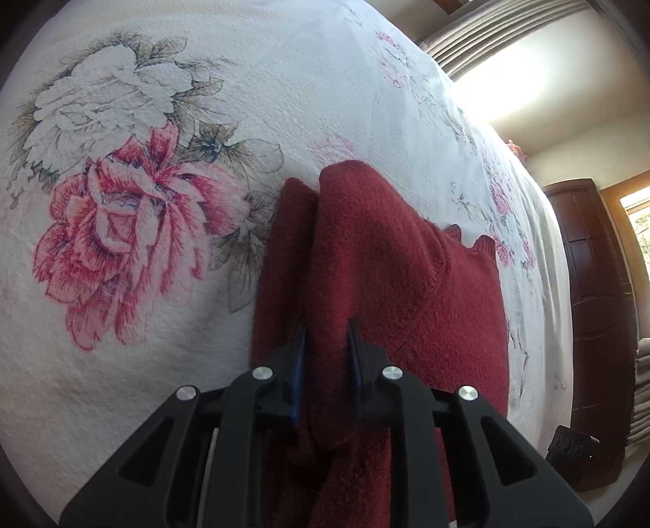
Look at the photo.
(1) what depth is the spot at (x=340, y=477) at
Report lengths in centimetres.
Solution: 8.2 centimetres
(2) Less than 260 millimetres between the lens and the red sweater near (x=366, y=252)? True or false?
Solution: true
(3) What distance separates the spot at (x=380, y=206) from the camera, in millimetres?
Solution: 146 millimetres
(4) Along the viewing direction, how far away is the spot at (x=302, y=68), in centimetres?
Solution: 23.1 centimetres
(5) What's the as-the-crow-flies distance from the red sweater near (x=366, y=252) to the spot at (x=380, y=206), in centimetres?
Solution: 3.4 centimetres
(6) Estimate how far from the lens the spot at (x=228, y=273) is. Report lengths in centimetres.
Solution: 12.3 centimetres
